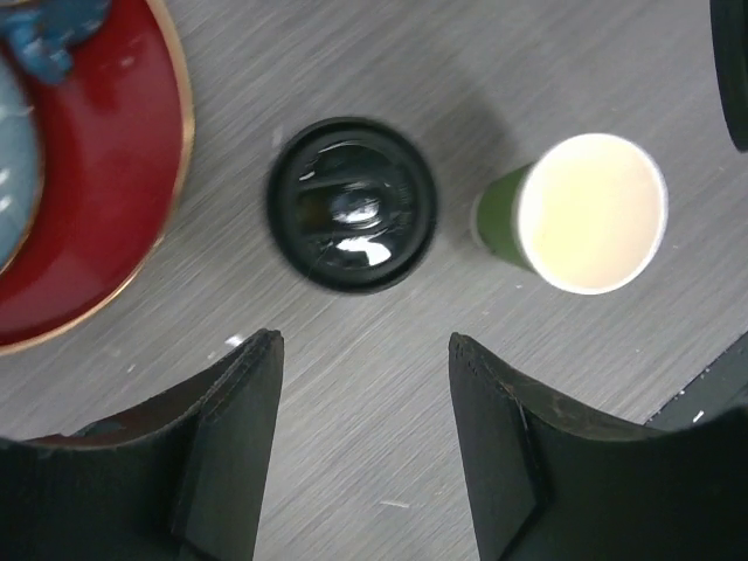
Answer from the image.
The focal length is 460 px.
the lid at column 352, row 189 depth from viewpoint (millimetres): 216
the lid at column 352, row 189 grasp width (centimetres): 8.3
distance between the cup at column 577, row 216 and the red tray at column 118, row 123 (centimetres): 30.3
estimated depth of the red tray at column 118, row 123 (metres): 0.303
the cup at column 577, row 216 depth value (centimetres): 27.9
